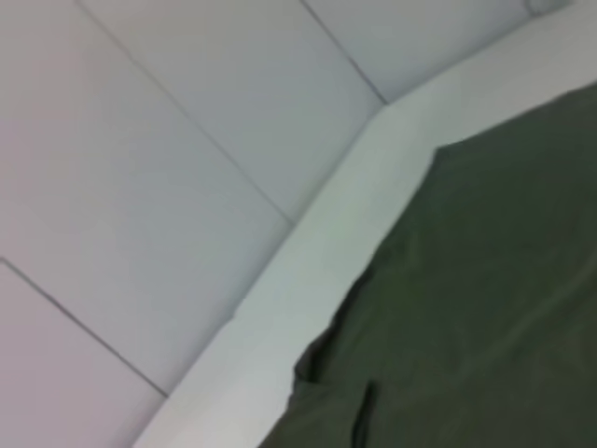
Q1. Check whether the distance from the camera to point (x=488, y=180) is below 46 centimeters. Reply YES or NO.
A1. NO

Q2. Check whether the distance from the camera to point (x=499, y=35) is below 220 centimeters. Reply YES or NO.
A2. YES

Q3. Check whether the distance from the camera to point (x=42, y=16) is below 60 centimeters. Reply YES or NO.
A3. NO

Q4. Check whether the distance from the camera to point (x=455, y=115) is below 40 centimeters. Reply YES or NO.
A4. NO

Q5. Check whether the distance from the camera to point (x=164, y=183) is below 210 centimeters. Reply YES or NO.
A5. YES

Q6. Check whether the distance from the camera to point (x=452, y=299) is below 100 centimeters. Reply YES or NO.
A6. YES

